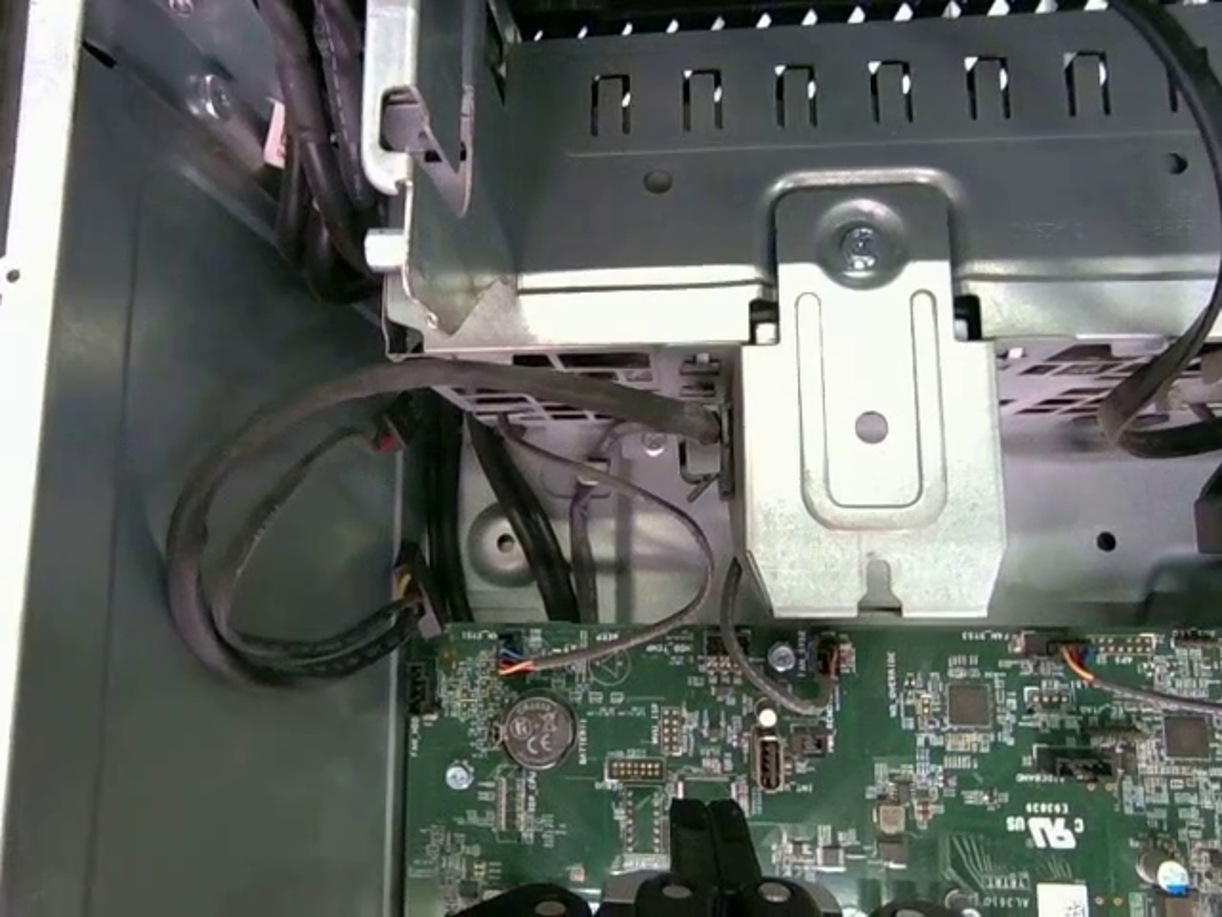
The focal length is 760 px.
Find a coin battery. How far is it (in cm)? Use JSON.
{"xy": [539, 726], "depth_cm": 21.4}
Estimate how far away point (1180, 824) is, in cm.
20.5
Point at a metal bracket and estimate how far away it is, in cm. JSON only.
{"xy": [869, 440], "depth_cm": 14.0}
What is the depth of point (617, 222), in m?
0.151
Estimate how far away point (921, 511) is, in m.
0.138
